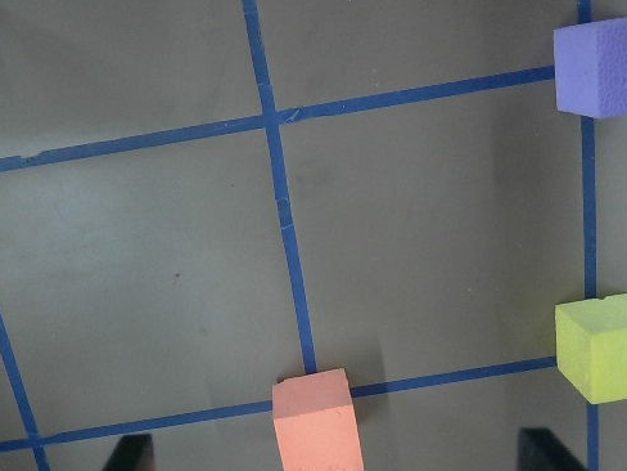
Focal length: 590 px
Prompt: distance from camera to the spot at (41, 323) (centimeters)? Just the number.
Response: 47.7

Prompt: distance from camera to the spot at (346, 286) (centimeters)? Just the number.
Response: 48.2

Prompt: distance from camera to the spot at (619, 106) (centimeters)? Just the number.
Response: 38.9

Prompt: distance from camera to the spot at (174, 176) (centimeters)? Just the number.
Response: 44.9

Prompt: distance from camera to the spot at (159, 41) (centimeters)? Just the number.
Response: 42.1

